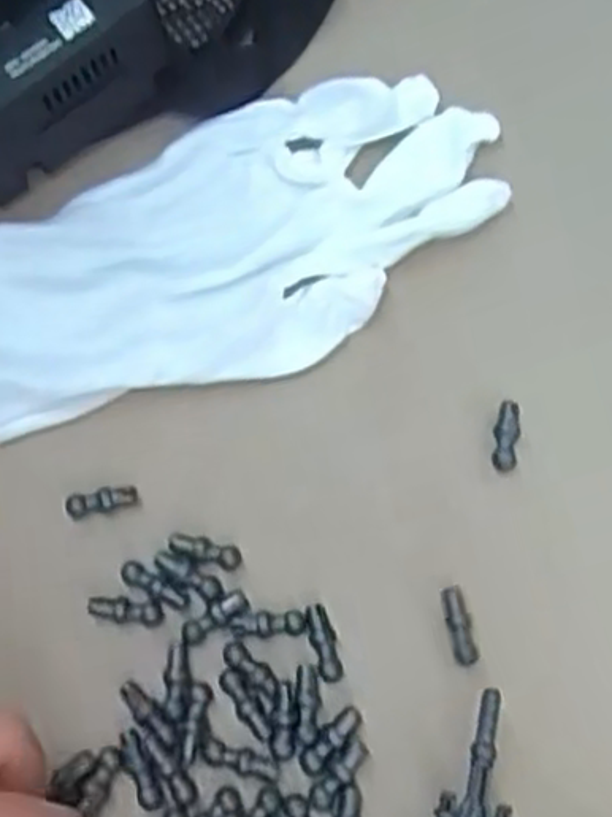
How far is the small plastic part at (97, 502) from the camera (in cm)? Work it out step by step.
Endpoints: (64, 509), (139, 496)
Actual span: about 2.2 cm
Apparent span = sqrt((139 - 64)^2 + (509 - 496)^2) = 76 px
Focal length: about 1070 px
Distance from the camera = focal length * actual span / apparent span = 1070 * 2.2 / 76 = 31.0 cm
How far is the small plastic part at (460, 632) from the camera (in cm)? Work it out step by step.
Endpoints: (449, 586), (470, 668)
Actual span: about 2.3 cm
Apparent span = sqrt((470 - 449)^2 + (668 - 586)^2) = 85 px
Distance from the camera = focal length * actual span / apparent span = 1070 * 2.3 / 85 = 29.0 cm
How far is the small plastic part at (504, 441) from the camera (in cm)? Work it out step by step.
Endpoints: (511, 400), (501, 474)
Actual span: about 2.2 cm
Apparent span = sqrt((511 - 501)^2 + (474 - 400)^2) = 75 px
Distance from the camera = focal length * actual span / apparent span = 1070 * 2.2 / 75 = 31.4 cm
